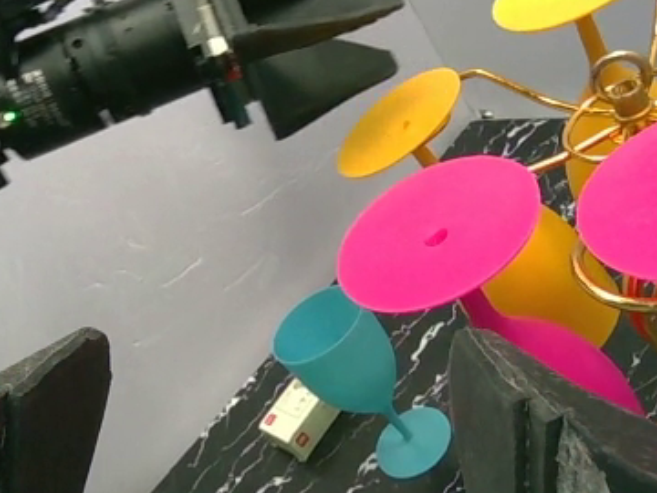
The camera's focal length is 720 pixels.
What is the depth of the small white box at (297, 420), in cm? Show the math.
Physical size: about 6.1 cm
Edges: (273, 403), (320, 437)
Size in the image = sqrt((320 - 273)^2 + (437 - 403)^2) = 58 px
Depth = focal length * physical size / size in the image = 720 * 6.1 / 58 = 75.7 cm
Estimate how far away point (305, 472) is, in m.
0.70
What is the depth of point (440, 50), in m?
0.99
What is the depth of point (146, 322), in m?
0.82
